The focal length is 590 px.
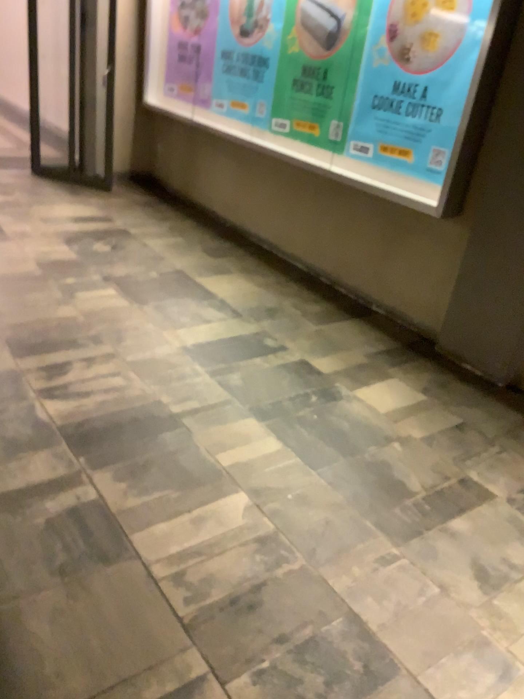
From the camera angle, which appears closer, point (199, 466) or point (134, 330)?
point (199, 466)

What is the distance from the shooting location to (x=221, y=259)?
13.5 feet

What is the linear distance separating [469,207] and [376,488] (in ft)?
5.56

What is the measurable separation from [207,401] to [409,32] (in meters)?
2.38

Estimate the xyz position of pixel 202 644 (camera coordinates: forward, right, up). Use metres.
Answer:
(1.57, -0.16, -0.81)

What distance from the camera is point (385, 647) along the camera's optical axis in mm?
1641

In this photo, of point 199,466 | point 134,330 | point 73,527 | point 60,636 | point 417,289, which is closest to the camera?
point 60,636

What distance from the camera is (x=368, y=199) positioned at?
3.78m

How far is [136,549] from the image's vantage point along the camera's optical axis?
1812 millimetres

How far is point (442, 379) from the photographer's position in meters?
3.12

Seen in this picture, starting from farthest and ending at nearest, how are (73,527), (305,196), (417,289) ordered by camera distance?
1. (305,196)
2. (417,289)
3. (73,527)

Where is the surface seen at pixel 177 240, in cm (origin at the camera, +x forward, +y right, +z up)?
(425, -61, 74)

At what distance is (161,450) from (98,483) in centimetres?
29

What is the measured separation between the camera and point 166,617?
5.30ft

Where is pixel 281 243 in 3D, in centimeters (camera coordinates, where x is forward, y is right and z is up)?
(457, 16, 77)

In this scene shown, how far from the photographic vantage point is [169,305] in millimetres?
3348

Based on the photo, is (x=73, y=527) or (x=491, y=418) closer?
(x=73, y=527)

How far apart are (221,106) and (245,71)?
413mm

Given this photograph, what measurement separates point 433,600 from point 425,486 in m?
0.55

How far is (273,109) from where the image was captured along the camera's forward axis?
14.4ft

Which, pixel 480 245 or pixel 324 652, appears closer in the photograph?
pixel 324 652

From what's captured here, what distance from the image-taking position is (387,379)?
301cm

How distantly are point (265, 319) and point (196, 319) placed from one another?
0.40 m
